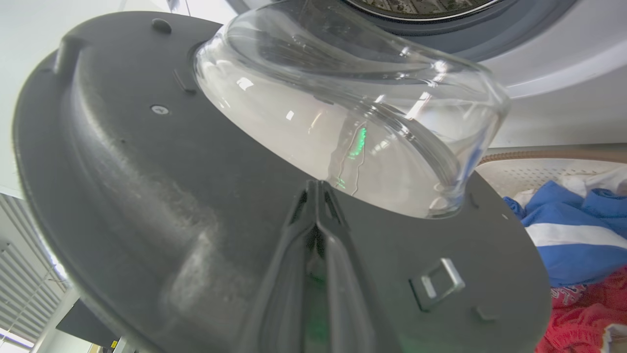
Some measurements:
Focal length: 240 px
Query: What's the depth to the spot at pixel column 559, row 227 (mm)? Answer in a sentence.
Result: The estimated depth of the spot at pixel column 559, row 227 from the camera is 332 mm.
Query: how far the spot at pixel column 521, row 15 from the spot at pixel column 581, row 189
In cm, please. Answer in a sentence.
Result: Going straight from the spot at pixel column 521, row 15 to the spot at pixel column 581, row 189 covers 27.6 cm.
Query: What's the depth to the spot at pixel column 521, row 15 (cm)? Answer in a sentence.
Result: The spot at pixel column 521, row 15 has a depth from the camera of 24.1 cm.
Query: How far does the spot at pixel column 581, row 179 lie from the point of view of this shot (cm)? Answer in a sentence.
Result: In camera coordinates, the spot at pixel column 581, row 179 has a depth of 33.7 cm.
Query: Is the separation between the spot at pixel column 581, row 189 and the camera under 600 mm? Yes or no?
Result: Yes.
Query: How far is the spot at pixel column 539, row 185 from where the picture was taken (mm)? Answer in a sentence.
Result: From the lens, the spot at pixel column 539, row 185 is about 432 mm away.
